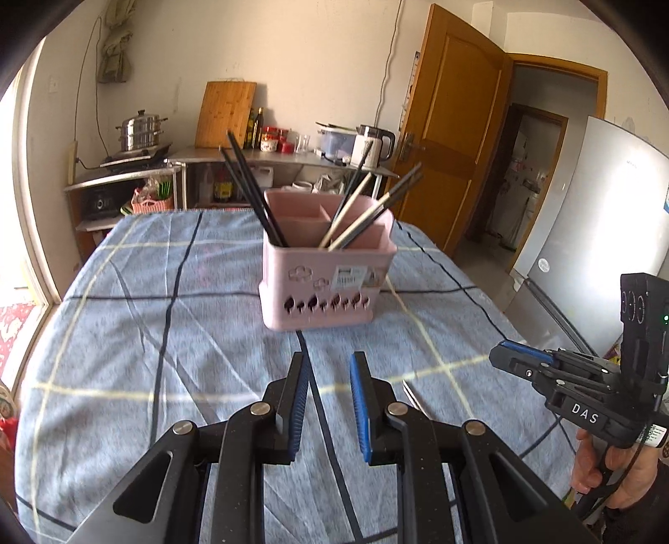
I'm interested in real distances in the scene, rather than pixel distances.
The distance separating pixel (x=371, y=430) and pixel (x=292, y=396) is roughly 0.031 meters.
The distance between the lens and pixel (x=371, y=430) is 0.071 meters.
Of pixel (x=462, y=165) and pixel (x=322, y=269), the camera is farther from pixel (x=462, y=165).
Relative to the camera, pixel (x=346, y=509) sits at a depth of 0.155 meters.
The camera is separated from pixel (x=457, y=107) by 1.132 meters.
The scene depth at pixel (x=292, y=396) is 0.086 meters.
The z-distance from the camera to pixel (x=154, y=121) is 0.864 meters.
